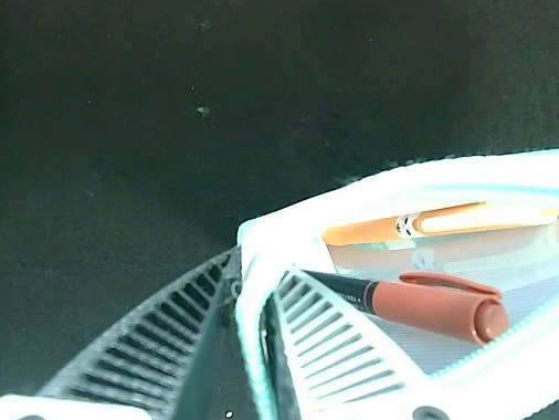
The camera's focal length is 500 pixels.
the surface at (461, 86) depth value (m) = 0.299
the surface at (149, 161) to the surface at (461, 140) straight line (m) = 0.184
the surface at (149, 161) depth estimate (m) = 0.286
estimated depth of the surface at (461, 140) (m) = 0.297
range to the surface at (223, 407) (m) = 0.276
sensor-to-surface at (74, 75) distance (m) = 0.284
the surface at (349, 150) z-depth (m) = 0.294
